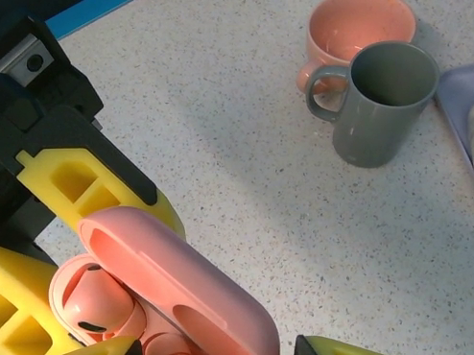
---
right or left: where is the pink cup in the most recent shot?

right

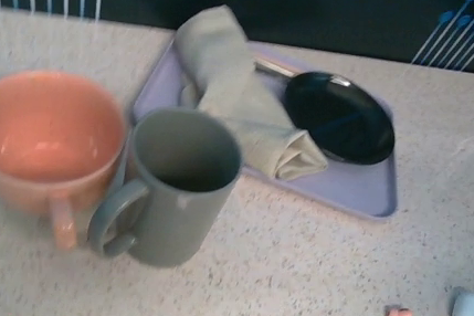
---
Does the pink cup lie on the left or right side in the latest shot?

left

